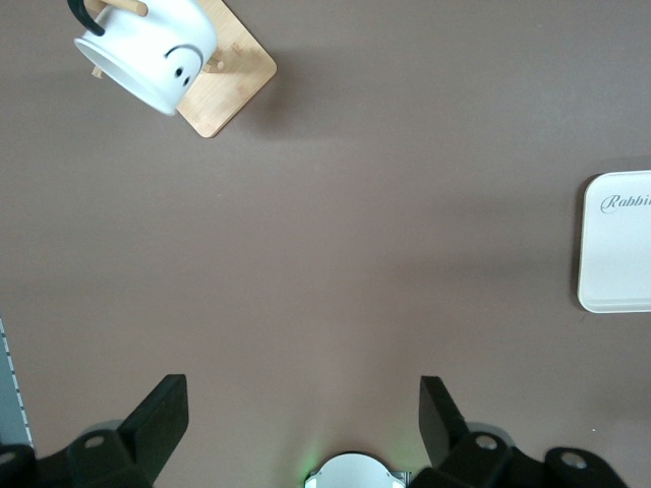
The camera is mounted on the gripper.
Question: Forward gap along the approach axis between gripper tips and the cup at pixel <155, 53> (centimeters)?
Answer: 18 cm

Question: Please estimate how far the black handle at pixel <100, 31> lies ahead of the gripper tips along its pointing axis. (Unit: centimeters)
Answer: 17 cm

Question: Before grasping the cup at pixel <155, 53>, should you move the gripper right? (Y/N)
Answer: N

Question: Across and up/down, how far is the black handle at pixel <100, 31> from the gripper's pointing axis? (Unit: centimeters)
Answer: 17 cm to the left, then 22 cm up

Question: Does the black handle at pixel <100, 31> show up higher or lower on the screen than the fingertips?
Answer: higher

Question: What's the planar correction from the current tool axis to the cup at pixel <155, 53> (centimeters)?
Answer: 13 cm to the left, then 21 cm up

